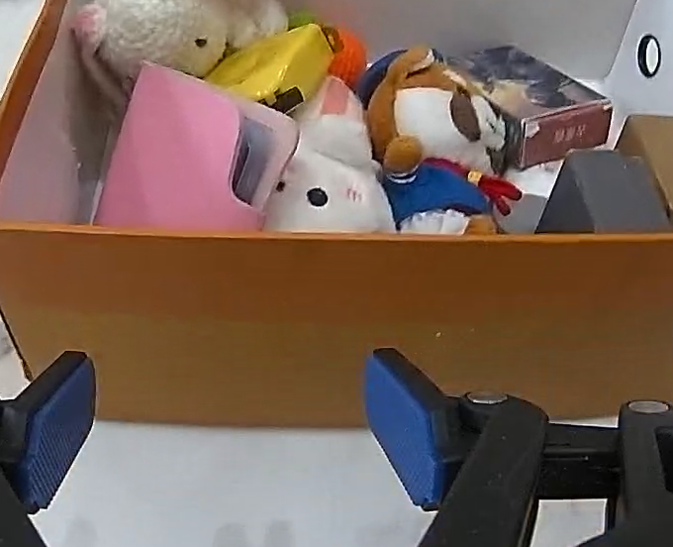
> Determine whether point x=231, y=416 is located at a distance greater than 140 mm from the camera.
Yes
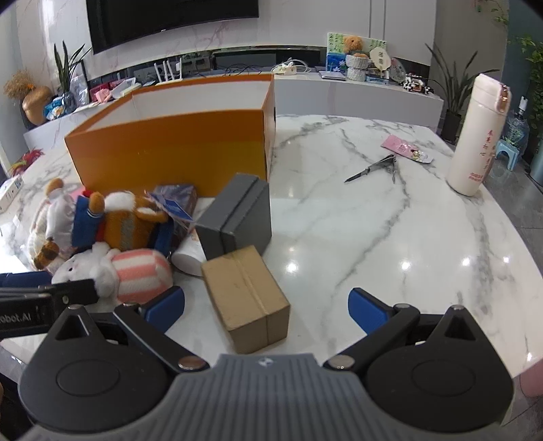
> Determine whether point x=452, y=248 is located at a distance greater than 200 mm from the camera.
Yes
